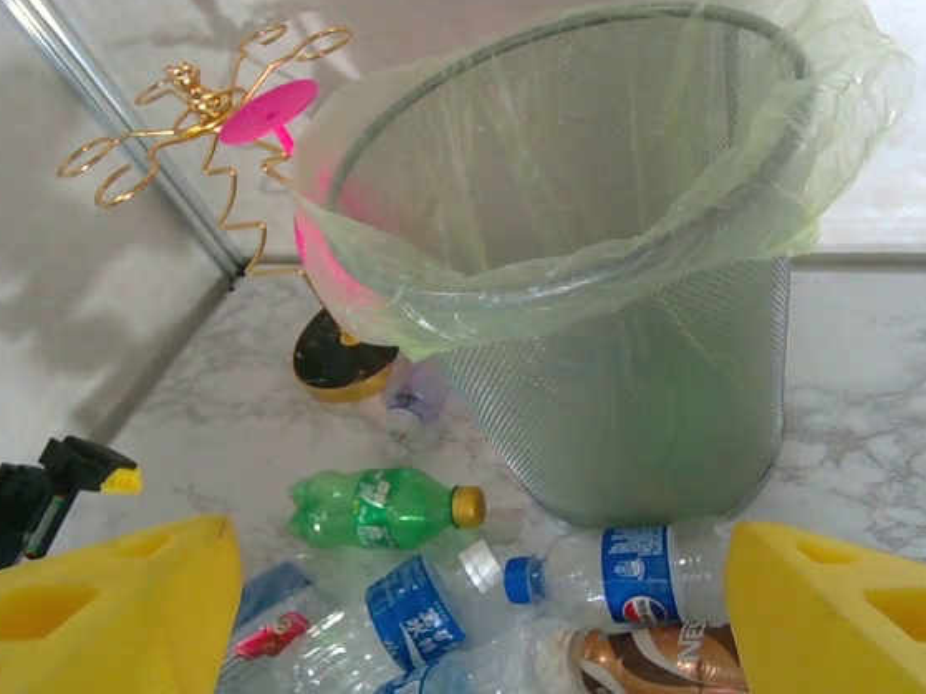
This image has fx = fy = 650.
**Question:** With x increasing to the right across the image, is the x-coordinate of the orange-capped green bottle at <371, 502> greater than that of the brown-labelled bottle at <651, 660>?
**Answer:** no

**Question:** If this photo were mirrored horizontally, would the brown-labelled bottle at <651, 660> appear to the right or left of the pink goblet?
**Answer:** left

**Question:** Horizontally in the camera view, the space between the pink goblet and the blue-capped bottle at <636, 570> lies on which side of the blue-capped bottle at <636, 570>, right or left?
**Answer:** left

**Question:** To get farther from the orange-capped green bottle at <371, 502>, which way should the gripper slide sideways in the camera's view, left or right?
**Answer:** right

**Question:** Suppose the robot wants the blue-capped bottle at <636, 570> dead centre in its view. Should it rotate the camera left or right?
**Answer:** right

